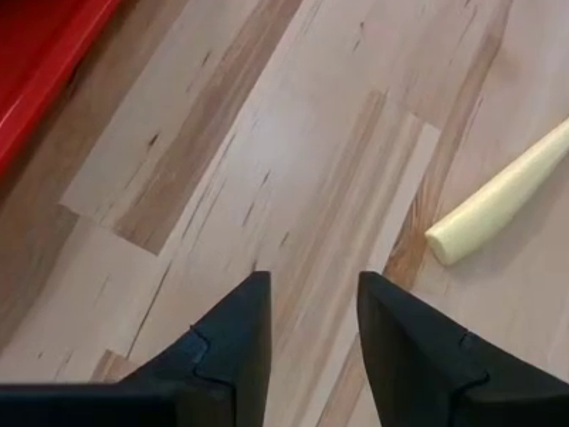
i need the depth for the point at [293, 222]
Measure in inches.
7.7 inches
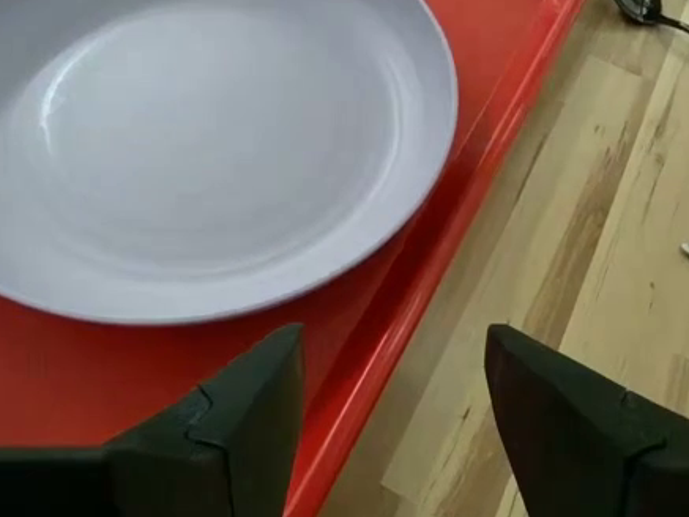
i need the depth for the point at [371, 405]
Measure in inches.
7.4 inches
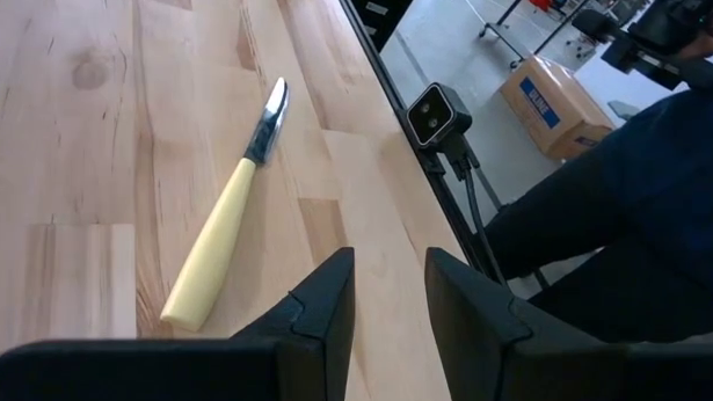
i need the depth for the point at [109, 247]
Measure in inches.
6.9 inches
